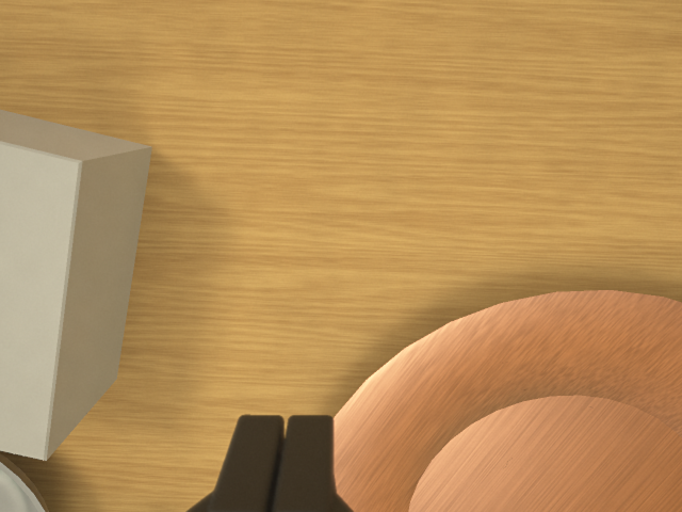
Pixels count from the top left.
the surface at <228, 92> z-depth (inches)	9.3
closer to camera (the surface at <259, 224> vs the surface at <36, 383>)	surface at <36, 383>
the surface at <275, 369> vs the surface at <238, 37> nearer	surface at <238, 37>
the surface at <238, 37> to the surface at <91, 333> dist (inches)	5.2
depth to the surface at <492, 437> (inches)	10.7
